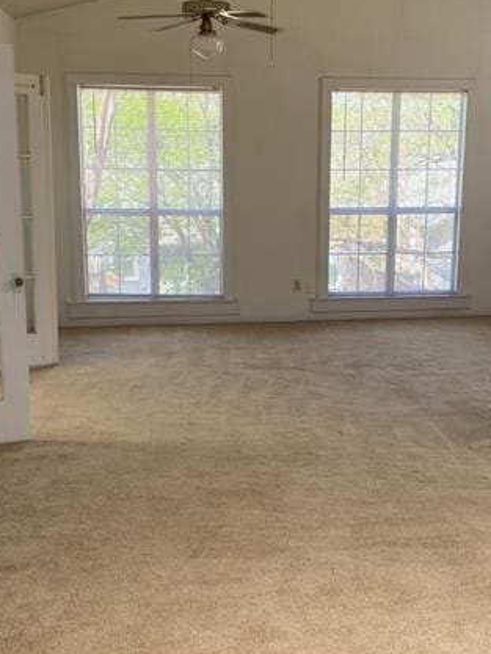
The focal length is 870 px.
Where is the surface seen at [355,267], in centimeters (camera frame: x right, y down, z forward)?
(106, -57, 838)

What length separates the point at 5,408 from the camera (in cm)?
479

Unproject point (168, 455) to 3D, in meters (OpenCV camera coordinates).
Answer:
(-0.40, 0.67, 4.59)

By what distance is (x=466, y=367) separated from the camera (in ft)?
21.1

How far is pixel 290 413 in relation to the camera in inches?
210

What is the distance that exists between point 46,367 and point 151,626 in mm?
3876

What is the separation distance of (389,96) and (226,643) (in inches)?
248

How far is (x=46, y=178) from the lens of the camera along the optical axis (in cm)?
642

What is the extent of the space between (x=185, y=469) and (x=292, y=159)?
4.36 metres

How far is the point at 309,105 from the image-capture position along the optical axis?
7.99m

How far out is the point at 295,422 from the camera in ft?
16.9

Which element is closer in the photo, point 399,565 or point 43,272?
point 399,565

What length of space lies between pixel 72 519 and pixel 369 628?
58.3 inches

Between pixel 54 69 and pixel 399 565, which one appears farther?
pixel 54 69

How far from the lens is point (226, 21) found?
213 inches

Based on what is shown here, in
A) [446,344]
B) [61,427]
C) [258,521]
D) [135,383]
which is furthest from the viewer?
[446,344]

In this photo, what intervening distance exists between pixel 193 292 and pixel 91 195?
50.1 inches

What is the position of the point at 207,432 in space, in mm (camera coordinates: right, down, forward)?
(-212, 599, 4984)

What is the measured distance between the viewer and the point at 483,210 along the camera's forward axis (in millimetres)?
8329

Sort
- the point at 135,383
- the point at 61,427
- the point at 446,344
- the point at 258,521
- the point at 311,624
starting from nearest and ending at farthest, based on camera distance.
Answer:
the point at 311,624
the point at 258,521
the point at 61,427
the point at 135,383
the point at 446,344

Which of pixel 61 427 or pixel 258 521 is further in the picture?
pixel 61 427

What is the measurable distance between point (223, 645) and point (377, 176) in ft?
20.0

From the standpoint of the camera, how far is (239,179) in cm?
801
